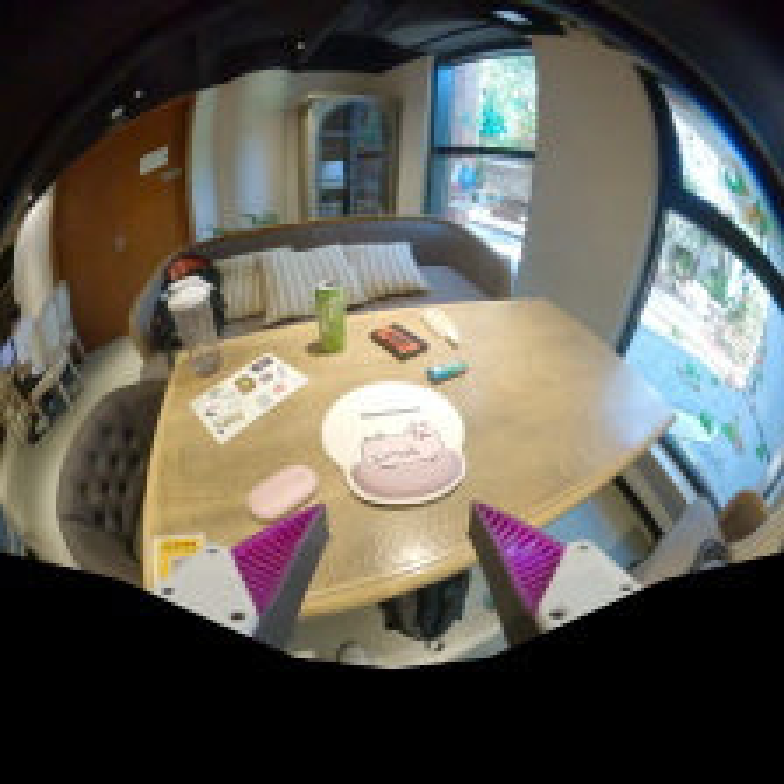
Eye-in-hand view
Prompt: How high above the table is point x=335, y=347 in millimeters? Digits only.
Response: 16

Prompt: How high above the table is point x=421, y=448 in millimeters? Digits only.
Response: 0

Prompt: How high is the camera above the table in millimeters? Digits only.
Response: 372

